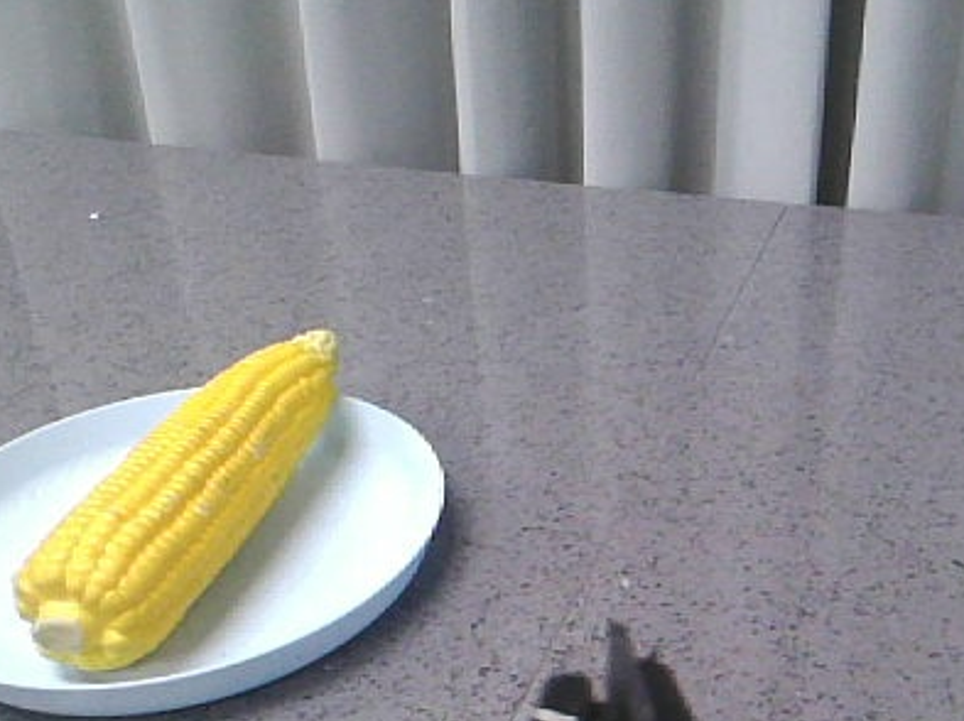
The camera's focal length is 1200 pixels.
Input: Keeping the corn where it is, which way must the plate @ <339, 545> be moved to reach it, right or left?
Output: left
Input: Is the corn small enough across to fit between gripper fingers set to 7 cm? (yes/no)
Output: yes
